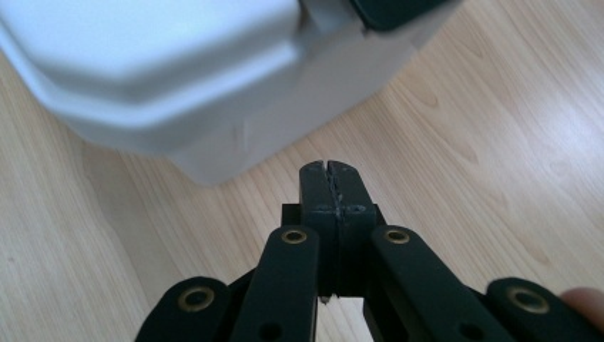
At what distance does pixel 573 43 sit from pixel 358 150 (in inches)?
8.84

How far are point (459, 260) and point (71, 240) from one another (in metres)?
0.239

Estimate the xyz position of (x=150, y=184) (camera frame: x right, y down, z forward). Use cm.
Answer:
(-9.3, 0.9, 18.9)

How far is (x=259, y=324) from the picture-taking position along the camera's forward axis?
4.9 cm

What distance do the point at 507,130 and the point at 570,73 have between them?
0.288 feet

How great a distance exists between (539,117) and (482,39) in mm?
78

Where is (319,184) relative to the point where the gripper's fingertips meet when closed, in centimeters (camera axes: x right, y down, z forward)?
(-0.3, -0.2, -1.4)

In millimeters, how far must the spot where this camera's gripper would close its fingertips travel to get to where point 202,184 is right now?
102

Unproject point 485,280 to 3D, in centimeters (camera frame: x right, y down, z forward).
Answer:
(12.1, 7.2, 20.3)

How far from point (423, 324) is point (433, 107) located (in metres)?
0.211

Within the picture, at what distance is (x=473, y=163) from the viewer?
22.4 cm

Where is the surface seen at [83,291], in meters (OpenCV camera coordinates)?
(-0.121, 0.067, 0.171)

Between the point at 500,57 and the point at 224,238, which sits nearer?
the point at 224,238

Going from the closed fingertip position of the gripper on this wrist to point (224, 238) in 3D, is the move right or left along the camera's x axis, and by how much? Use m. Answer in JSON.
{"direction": "left", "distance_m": 0.055}

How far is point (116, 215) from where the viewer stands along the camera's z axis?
0.182m

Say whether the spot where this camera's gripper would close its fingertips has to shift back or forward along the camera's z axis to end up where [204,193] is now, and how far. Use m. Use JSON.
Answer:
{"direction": "forward", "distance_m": 0.080}

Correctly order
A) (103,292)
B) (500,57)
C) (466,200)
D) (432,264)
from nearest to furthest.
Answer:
(432,264)
(103,292)
(466,200)
(500,57)

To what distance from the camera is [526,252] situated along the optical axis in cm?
21.2

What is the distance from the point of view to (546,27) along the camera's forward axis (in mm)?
267

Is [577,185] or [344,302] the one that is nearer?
[344,302]

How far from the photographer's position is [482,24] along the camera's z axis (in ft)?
0.847

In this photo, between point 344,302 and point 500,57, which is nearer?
point 344,302

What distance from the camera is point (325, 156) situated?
0.690ft

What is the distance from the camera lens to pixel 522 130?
237 millimetres

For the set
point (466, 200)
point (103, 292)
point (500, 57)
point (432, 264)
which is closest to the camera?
point (432, 264)

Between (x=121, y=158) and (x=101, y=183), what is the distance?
18 mm

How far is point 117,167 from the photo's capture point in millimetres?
189
